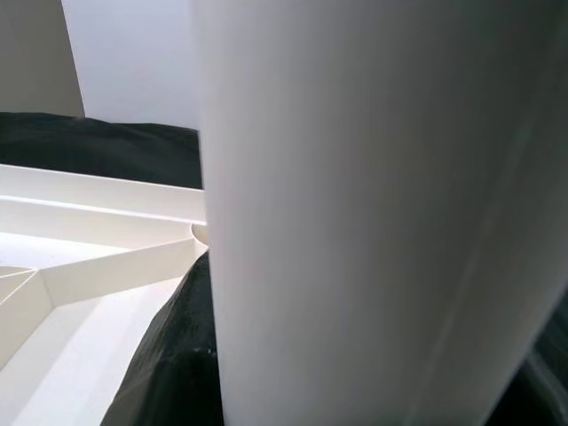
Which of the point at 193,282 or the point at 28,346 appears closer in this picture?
the point at 193,282

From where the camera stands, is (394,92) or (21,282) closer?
(394,92)

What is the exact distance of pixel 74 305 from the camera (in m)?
0.272

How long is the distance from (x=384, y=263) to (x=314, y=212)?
1.3cm

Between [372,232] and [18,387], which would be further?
[18,387]

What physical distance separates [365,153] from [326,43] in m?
0.015

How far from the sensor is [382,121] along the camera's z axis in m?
0.046

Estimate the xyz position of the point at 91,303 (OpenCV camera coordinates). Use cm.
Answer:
(-14.7, 7.4, 27.3)

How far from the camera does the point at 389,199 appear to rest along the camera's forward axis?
4.9cm

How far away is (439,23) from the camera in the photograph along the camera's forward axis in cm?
4.1

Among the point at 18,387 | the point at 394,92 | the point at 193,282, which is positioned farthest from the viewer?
the point at 18,387

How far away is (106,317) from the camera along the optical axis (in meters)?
0.266

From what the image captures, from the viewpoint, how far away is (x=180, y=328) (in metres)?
0.063

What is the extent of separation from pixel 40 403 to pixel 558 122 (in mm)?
269

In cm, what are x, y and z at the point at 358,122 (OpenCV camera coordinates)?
(1.0, -1.1, 4.7)

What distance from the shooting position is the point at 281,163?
0.053 m

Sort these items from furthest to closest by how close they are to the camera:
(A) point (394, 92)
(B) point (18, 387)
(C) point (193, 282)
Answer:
(B) point (18, 387), (C) point (193, 282), (A) point (394, 92)

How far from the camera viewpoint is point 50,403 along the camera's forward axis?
207 mm

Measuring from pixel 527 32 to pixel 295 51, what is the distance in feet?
0.090

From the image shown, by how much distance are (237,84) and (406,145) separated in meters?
0.026

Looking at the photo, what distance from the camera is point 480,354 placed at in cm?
6.2

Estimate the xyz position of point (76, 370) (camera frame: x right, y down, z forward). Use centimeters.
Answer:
(-13.4, 10.5, 23.0)
